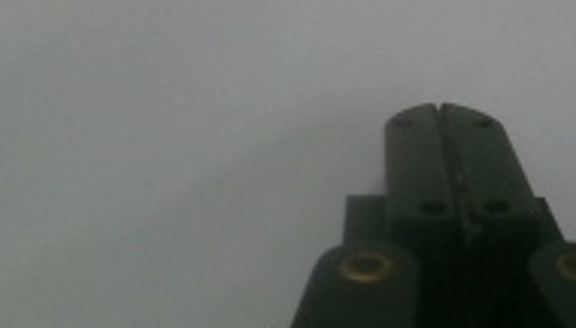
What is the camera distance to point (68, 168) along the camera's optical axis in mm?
112

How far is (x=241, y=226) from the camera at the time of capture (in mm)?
110

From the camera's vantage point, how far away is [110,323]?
0.343 feet

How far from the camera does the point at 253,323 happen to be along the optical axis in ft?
0.345

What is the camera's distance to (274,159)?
0.113 m

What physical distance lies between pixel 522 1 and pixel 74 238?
93mm

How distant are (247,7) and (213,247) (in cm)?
4.4

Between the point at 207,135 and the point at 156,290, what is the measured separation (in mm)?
26

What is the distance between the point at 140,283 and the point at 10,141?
0.104ft

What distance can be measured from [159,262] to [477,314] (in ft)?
0.177

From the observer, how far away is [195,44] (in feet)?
0.391

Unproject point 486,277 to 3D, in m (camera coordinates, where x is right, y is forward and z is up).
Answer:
(0.022, 0.071, -0.013)

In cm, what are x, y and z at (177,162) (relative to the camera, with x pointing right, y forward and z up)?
(-1.8, 11.3, 0.0)

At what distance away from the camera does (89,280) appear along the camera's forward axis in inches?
4.19

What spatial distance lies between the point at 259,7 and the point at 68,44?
0.110 feet

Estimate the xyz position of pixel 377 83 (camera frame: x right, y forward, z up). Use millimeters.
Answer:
(17, 119, 15)

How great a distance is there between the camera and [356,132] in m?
0.115

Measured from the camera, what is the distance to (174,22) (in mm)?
120
